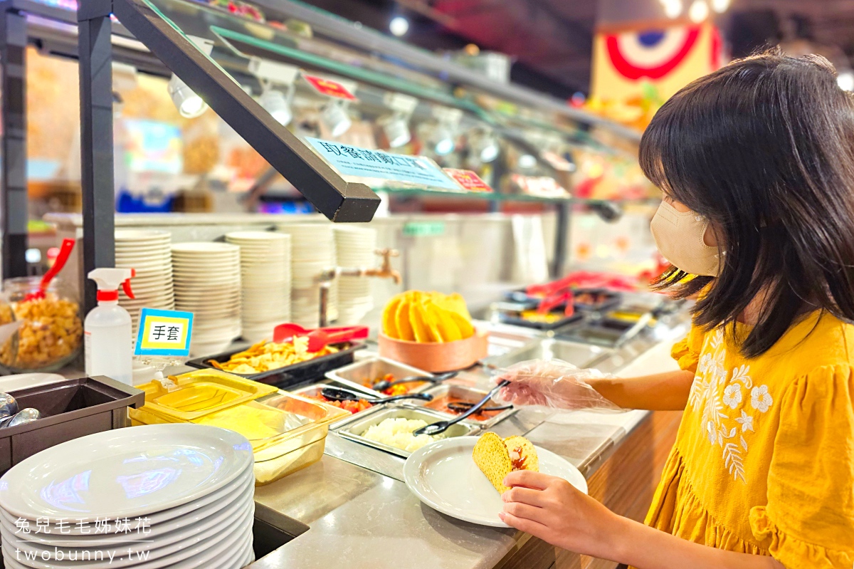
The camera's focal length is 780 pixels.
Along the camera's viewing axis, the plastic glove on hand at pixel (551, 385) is 134cm out.
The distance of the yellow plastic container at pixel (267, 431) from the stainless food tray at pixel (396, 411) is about 31cm.
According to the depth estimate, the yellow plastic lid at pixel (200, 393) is 119cm from the camera.
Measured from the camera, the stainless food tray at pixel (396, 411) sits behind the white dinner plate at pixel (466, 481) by 26cm.
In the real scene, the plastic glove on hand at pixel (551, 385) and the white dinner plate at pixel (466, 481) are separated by 31cm, point to point.
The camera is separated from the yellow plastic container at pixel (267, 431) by 109cm.
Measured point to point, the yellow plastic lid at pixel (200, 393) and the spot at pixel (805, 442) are 83cm apart.
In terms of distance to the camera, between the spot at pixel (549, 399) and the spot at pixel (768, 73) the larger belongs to the spot at pixel (549, 399).
